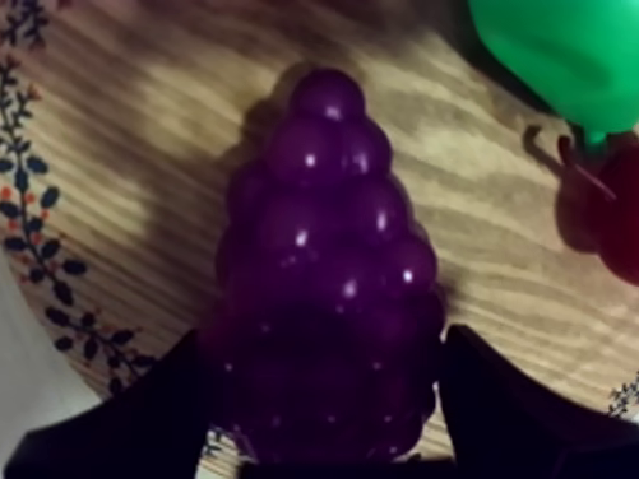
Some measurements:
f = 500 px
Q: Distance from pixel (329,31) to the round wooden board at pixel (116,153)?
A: I'd say 0.073 m.
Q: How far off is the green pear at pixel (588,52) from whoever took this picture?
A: It's roughly 0.093 m from the lens.
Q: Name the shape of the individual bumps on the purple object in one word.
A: Round
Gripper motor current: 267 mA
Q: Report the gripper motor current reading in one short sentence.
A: The gripper motor current is 267 mA.
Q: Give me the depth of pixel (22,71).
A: The depth is 0.122 m.
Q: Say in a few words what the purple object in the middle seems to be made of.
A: Shiny plastic
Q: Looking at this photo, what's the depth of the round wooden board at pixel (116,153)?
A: About 0.137 m.
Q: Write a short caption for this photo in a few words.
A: Toy grapes between dark gripper fingers
